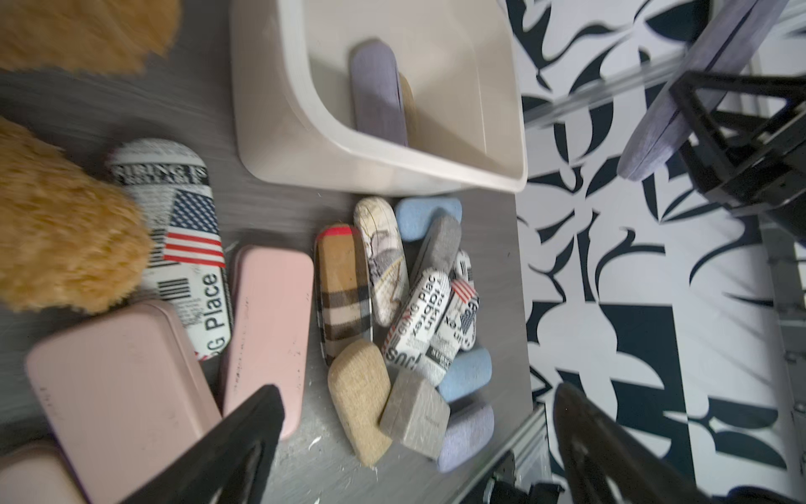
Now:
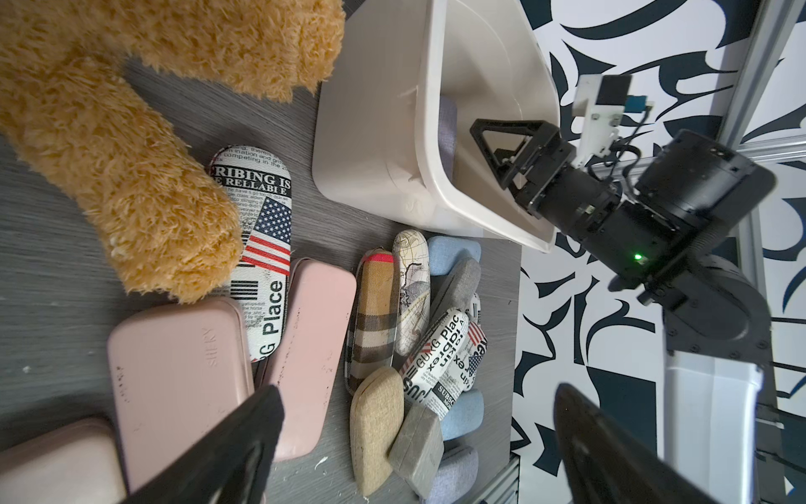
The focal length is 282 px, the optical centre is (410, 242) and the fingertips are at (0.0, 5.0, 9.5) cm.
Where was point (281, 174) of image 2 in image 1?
[191, 162]
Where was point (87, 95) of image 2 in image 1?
out of view
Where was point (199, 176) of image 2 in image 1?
[67, 177]
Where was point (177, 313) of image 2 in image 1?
[91, 324]
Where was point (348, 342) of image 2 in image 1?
[318, 323]
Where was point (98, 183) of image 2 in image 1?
out of view
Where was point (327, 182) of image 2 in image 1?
[257, 163]
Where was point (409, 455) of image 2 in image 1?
[398, 421]
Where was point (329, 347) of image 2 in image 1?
[292, 331]
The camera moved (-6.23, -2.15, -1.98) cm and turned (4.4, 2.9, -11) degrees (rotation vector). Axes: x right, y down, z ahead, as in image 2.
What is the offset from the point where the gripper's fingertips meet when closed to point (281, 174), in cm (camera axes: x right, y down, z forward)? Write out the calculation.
Match in image 1: (191, 162)
Lens distortion: small
With the camera's turn undone = (191, 162) rotated by (-4.4, -2.9, 11) degrees = (191, 140)
Parallax in x = 191 - 281 = -90 px
Pixels from centre = 191 - 410 = -219 px
Depth = (focal length × move right - pixels from centre × move ahead) / parallax = (282 × (-6.23) - (-219) × (-1.98)) / (-90) = (-1756.86 - 433.62) / (-90) = -2190.48 / (-90) = 24.3 cm
Right of the camera ≈ -11.1 cm
Down from the camera ≈ -5.5 cm
Offset = (right, down, depth) - fingertips = (-11.1, -5.5, 24.3) - (0.0, 5.0, 9.5) = (-11.1, -10.5, 14.8) cm
Between the fingers? no
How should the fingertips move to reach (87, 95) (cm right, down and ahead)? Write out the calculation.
Match in image 1: out of view, so can't triangulate
Depth ≈ 13.5 cm
Right of the camera ≈ -15.6 cm
Down from the camera ≈ -6.6 cm
Offset = (right, down, depth) - fingertips = (-15.6, -6.6, 13.5) - (0.0, 5.0, 9.5) = (-15.6, -11.6, 4.0) cm
Between the fingers? no
